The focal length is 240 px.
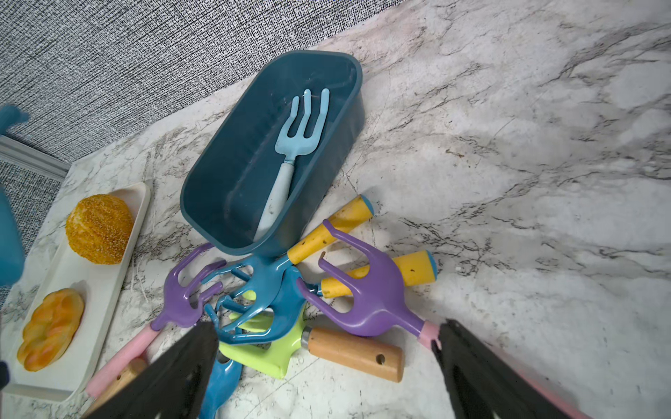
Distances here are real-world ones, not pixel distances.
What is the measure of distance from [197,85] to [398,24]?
386mm

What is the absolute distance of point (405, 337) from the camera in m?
0.203

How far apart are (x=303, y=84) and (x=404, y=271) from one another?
0.276 m

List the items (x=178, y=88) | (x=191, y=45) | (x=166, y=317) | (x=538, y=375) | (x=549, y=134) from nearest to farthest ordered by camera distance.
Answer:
(x=538, y=375) < (x=549, y=134) < (x=166, y=317) < (x=191, y=45) < (x=178, y=88)

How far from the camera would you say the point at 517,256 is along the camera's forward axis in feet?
0.639

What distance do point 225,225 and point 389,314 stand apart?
0.224 meters

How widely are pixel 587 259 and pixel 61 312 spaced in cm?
63.5

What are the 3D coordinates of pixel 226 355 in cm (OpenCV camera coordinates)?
(-10.1, 14.4, 23.7)

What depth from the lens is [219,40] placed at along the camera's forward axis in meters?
0.408

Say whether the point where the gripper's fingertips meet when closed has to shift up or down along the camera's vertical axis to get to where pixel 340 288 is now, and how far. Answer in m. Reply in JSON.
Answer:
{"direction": "down", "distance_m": 0.023}

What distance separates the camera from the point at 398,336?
8.07 inches

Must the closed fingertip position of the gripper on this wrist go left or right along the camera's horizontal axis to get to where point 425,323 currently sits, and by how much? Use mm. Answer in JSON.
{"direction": "right", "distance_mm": 76}

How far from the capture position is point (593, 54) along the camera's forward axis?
0.769 ft

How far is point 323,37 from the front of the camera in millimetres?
408

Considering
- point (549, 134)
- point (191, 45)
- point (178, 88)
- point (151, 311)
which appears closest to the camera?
point (549, 134)

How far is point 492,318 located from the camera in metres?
0.185

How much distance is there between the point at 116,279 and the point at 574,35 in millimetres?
656

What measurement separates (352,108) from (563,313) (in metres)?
0.244

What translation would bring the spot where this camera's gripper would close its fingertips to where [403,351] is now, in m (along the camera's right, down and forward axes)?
(0.065, 0.067, 0.104)

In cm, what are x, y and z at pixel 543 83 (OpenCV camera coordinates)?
(22.4, -11.5, 24.1)

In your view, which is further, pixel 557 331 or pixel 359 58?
pixel 359 58

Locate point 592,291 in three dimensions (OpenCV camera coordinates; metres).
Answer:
(0.193, 0.060, 0.170)

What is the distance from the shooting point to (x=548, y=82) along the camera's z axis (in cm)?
24.0

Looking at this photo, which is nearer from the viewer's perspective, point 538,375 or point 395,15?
point 538,375

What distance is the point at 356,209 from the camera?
0.237m

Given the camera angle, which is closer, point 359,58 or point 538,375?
point 538,375

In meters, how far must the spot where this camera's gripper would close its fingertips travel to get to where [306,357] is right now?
0.161
